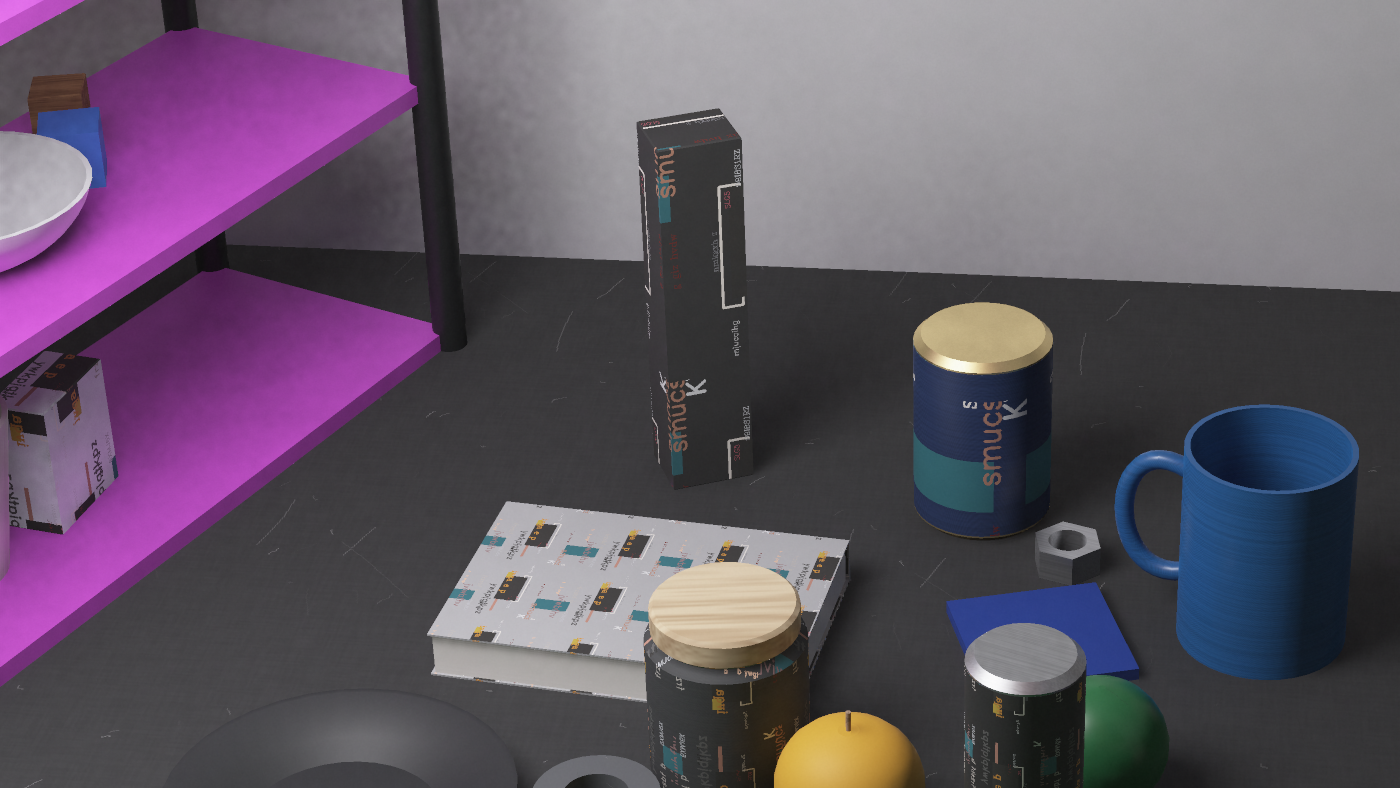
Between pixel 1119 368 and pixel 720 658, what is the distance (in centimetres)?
48.5

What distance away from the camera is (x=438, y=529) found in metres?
1.734

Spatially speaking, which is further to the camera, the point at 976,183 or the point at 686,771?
the point at 976,183

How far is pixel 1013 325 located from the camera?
1.681 meters

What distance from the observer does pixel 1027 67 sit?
193.6 cm

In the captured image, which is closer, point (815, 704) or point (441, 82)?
point (815, 704)

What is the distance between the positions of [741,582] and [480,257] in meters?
0.565

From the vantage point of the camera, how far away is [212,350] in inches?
74.66

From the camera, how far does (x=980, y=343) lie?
1666 mm

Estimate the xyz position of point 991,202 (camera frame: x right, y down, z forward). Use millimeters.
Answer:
(183, -120, 1986)

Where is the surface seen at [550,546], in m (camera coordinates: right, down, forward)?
(-0.079, 0.080, 1.668)

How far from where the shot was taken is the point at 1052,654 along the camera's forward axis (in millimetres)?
1377

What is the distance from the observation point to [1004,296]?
1.939m

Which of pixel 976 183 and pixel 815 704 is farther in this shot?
pixel 976 183

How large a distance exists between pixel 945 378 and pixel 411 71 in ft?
1.245

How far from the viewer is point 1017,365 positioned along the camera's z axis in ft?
5.412

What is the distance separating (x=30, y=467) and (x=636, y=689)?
367 mm
